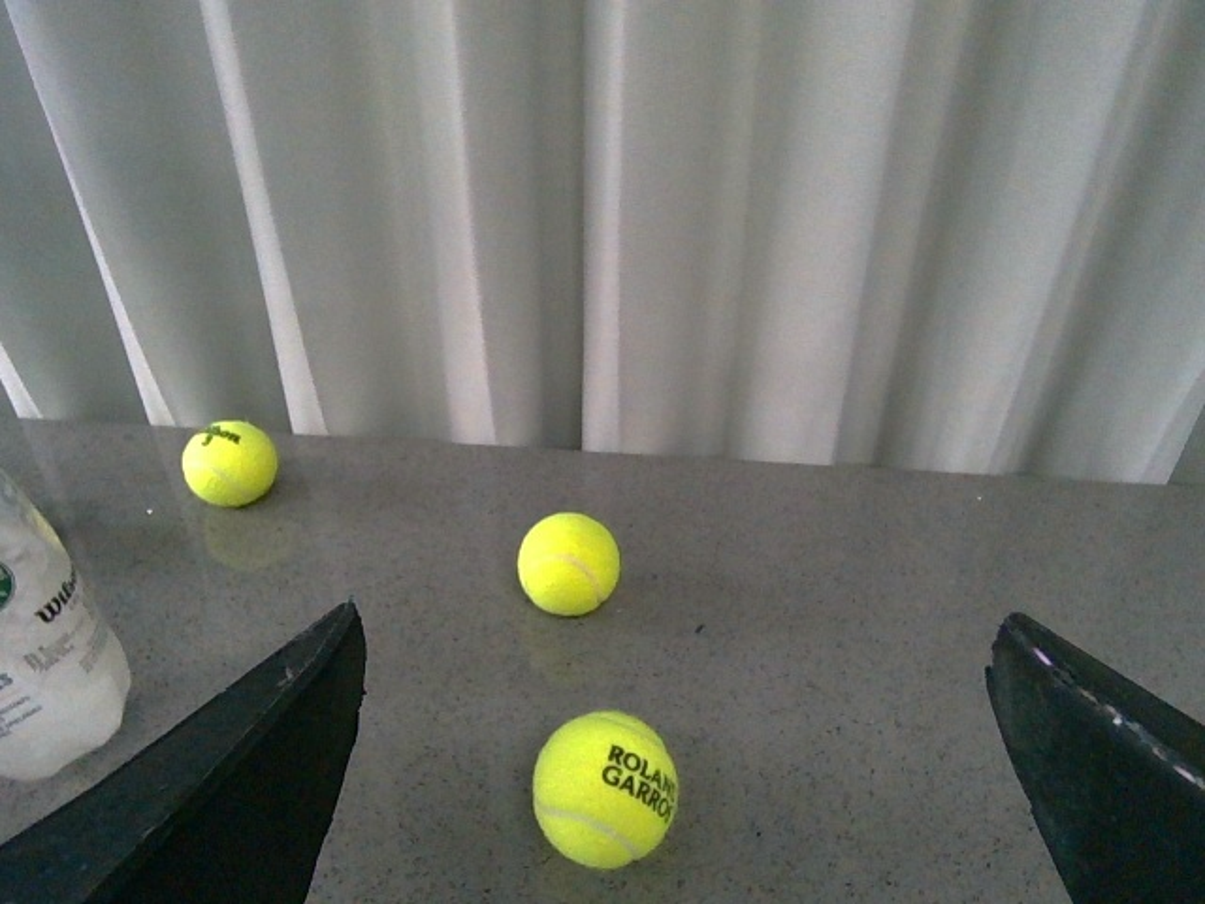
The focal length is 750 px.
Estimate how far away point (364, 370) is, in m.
0.704
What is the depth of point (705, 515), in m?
0.619
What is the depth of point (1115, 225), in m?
0.601
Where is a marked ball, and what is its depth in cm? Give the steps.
Position in the image: (603, 790)
Opposite edges: (533, 790), (678, 790)
Size in the image = 678 - 533 = 145 px
True size ~ 6.7 cm
Depth = focal length * true size / size in the image = 750 * 6.7 / 145 = 34.7 cm
